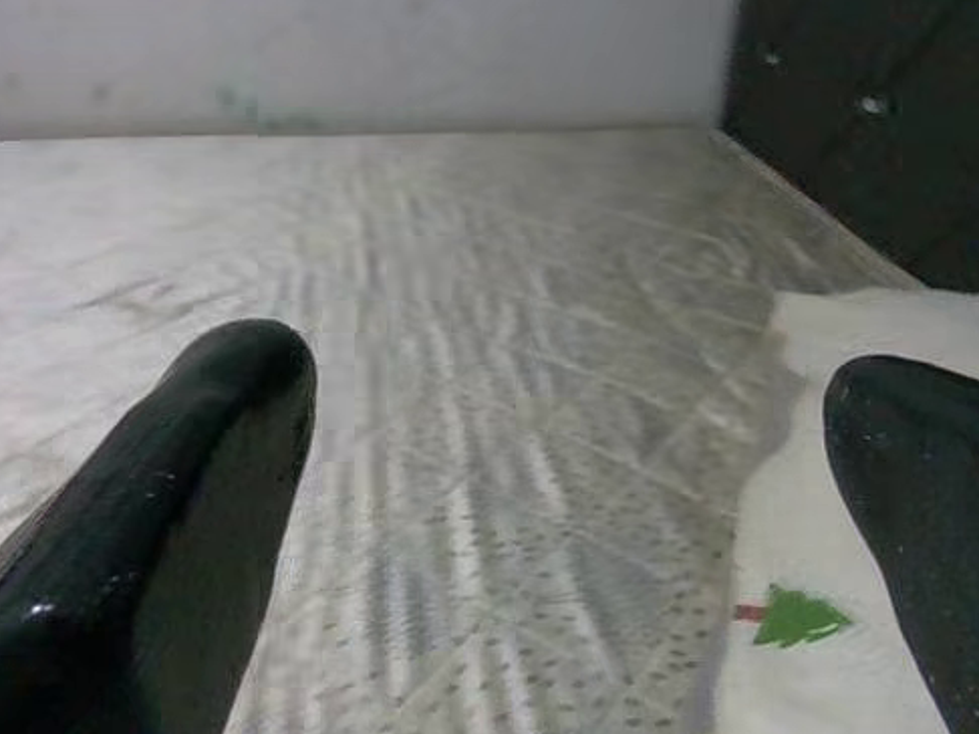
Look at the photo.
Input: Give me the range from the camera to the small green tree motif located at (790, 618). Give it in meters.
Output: 0.396 meters
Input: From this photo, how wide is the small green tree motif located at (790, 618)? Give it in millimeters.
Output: 36 millimeters
